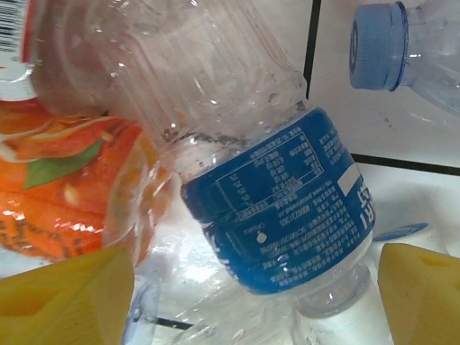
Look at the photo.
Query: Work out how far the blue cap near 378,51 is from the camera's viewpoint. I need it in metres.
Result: 0.123 metres
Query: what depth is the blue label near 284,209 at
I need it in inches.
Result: 4.4 inches
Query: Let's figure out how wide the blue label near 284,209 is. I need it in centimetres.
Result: 5.8 centimetres
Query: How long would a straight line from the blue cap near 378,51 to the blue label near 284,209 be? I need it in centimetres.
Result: 6.3 centimetres
